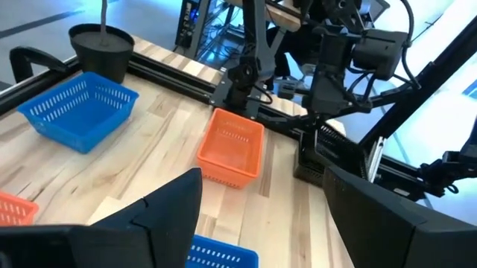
(1) Need the left-right offset of the orange basket seen at (x=19, y=209) wrt the fingertips. Roughly is fine.
Solution: 11 inches to the left.
(2) How far forward until the jaws are level with the orange basket seen at (x=19, y=209)? Roughly is fine.
Solution: 5 inches.
